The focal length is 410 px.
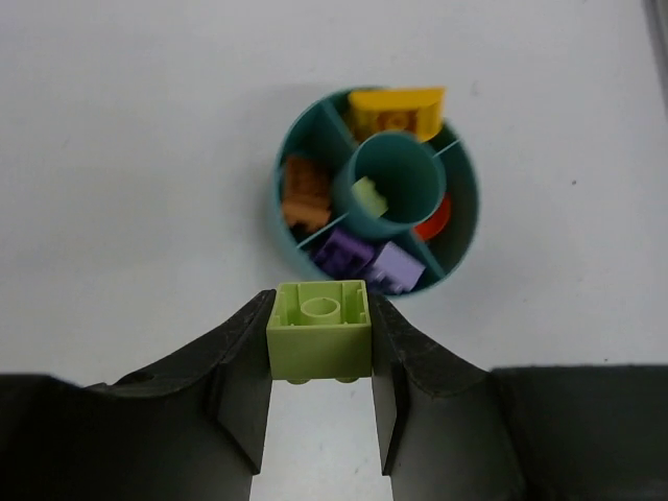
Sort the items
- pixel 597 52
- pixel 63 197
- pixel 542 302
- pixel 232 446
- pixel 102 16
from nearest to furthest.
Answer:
pixel 232 446 < pixel 63 197 < pixel 102 16 < pixel 542 302 < pixel 597 52

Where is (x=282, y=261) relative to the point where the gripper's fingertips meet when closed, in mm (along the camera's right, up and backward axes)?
(-40, 12, -196)

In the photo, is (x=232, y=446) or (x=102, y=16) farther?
(x=102, y=16)

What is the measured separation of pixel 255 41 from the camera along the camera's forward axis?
366 millimetres

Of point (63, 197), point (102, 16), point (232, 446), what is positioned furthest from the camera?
point (102, 16)

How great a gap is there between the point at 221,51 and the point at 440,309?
30.3 cm

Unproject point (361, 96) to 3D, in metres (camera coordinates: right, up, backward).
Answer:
(0.017, 0.107, -0.273)

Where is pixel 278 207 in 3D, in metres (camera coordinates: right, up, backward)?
(-0.037, 0.031, -0.255)

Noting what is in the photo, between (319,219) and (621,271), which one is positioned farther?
(621,271)

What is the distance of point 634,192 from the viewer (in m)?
0.461

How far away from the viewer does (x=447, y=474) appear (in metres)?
0.053

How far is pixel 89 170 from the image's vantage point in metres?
0.316

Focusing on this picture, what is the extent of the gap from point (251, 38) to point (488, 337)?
1.158 feet

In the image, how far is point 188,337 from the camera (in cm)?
31.9

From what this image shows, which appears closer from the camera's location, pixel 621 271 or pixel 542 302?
pixel 542 302

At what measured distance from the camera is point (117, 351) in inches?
12.00

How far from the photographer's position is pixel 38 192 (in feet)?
1.001

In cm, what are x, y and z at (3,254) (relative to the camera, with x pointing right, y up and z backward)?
(-24.3, 0.2, -29.4)

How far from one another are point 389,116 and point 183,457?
0.253 meters

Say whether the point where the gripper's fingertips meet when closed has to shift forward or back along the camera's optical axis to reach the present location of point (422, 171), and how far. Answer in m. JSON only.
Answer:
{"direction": "forward", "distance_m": 0.125}

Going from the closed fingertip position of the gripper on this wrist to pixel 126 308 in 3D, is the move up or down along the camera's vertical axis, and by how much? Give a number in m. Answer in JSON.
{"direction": "down", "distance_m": 0.024}

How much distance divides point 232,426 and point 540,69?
0.502 meters

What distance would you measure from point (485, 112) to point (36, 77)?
403mm

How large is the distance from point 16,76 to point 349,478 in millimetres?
413

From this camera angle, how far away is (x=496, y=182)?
16.25 inches

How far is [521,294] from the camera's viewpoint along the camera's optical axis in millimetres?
403

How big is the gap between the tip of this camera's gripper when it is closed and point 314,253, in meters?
0.142
